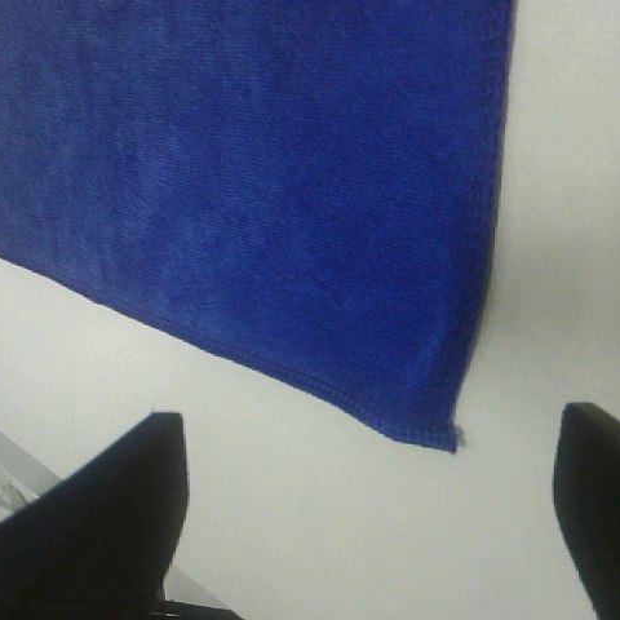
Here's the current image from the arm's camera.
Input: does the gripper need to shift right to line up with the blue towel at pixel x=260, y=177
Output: No
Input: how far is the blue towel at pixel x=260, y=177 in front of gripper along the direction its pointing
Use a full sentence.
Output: The forward offset of the blue towel at pixel x=260, y=177 from the gripper's fingertips along the approach axis is 64 mm.
